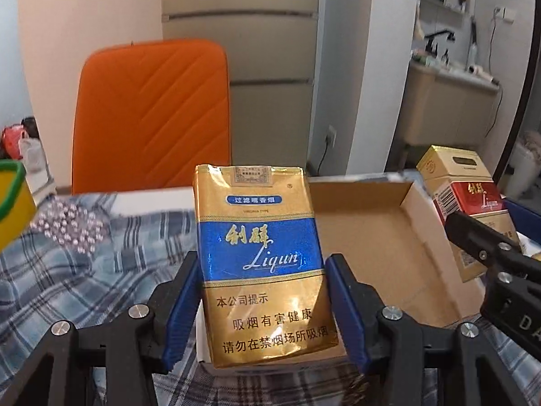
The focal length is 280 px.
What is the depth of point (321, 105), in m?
1.486
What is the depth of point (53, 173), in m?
1.429
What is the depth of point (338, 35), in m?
1.166
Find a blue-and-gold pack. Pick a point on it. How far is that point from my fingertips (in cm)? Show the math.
Where the fingertips would meet: at (261, 259), depth ≈ 13.1 cm
Blue-and-gold pack: at (267, 308), depth ≈ 9.9 cm
Forward = object depth − fingertip depth = 9.9 − 13.1 = -3.2 cm
Right of the fingertips ≈ 0.2 cm
Down from the fingertips ≈ 1.2 cm
Distance = √(forward² + right² + down²) = √((-3.2)² + 0.2² + 1.2²) = 3.4 cm
